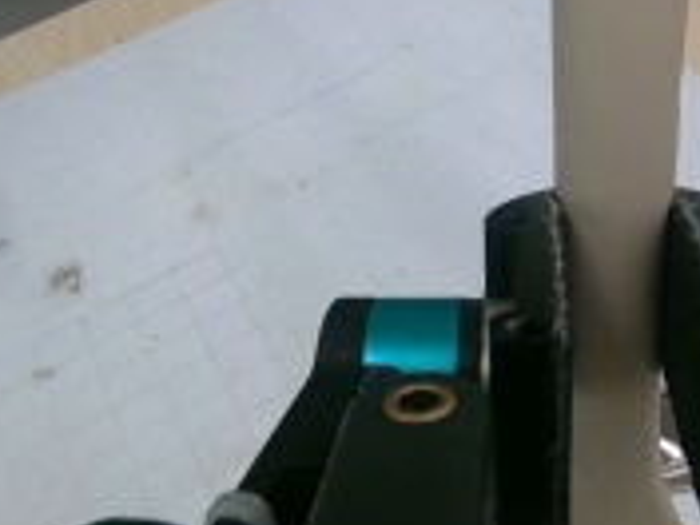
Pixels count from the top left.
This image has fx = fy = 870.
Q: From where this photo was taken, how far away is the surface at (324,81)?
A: Approx. 518 mm.
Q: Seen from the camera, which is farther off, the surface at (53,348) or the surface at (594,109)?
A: The surface at (53,348).
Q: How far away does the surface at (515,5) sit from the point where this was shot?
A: Approx. 517 mm.
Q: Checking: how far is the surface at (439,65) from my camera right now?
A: Approx. 500 mm.
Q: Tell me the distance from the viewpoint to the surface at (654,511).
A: Approx. 118 mm.
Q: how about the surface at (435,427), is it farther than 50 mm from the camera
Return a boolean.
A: True
